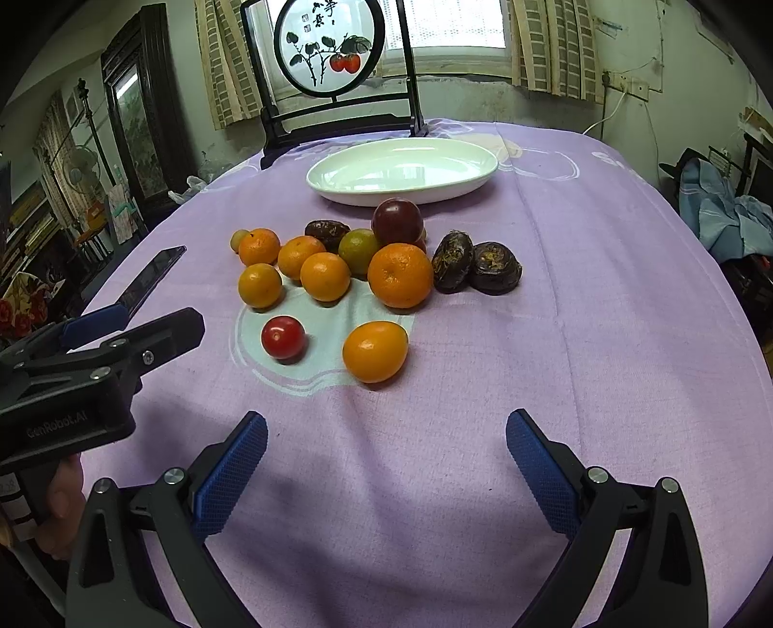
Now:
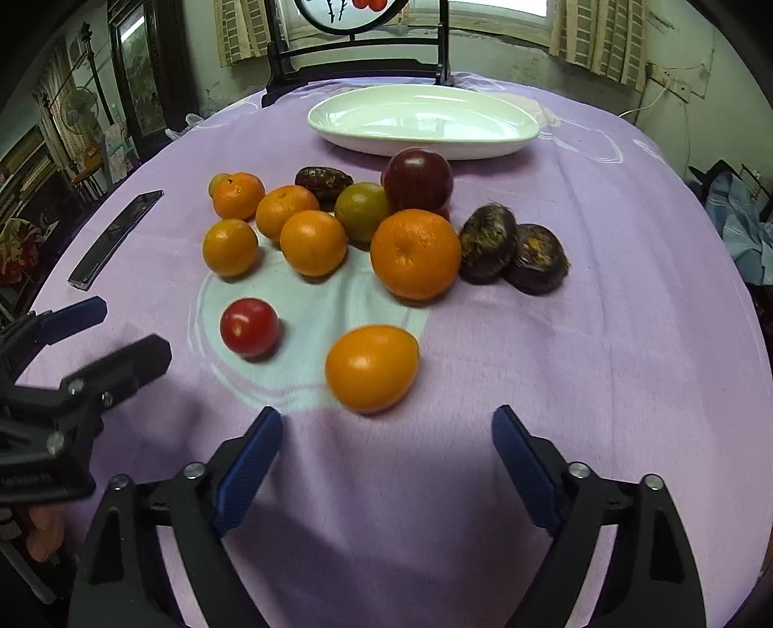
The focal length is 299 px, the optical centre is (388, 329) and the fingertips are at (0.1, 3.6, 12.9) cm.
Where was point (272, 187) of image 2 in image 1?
[287, 238]
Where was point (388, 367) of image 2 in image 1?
[386, 347]
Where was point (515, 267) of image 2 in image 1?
[475, 275]
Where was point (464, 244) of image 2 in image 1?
[435, 264]
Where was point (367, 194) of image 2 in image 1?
[362, 238]
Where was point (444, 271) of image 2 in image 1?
[421, 284]
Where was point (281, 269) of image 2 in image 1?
[301, 300]
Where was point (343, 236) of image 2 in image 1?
[347, 270]
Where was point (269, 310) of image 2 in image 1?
[297, 324]
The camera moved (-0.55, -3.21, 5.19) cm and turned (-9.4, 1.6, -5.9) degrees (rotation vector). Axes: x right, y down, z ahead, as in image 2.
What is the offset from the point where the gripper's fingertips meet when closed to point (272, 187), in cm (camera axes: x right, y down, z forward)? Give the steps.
Match in image 1: (287, 238)
Lens distortion: too large to triangulate
Depth ≈ 23.2 cm
Right of the camera ≈ -10.4 cm
Down from the camera ≈ -12.8 cm
From the fingertips = (right, down, depth) − fingertips = (-10.4, -12.8, 23.2) − (0.1, 3.6, 12.9) = (-10.5, -16.4, 10.3) cm
Is that point where the fingertips would close? no
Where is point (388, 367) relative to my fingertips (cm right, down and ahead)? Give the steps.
Match in image 1: (386, 347)
Lens distortion: small
Without the rotation = (386, 347) rotated by (9.4, -1.6, 5.9) degrees = (378, 297)
Parallax in y = 297 − 367 = -70 px
Pixels from centre = 297 − 329 = -32 px
Depth = (focal length × move down − pixels from centre × move ahead) / parallax = (299 × (-3.21) − (-32) × 5.19) / (-70) = (-959.79 − (-166.08)) / (-70) = -793.71 / (-70) = 11.3 cm
Right of the camera = (x − centre x) × depth / focal length = (388 − 388) × 11.3 / 299 = 0.0 cm
Down from the camera = (y − centre y) × depth / focal length = (367 − 329) × 11.3 / 299 = 1.4 cm
From the fingertips = (right, down, depth) − fingertips = (0.0, 1.4, 11.3) − (0.1, 3.6, 12.9) = (-0.1, -2.2, -1.6) cm
Is that point where the fingertips would close? no
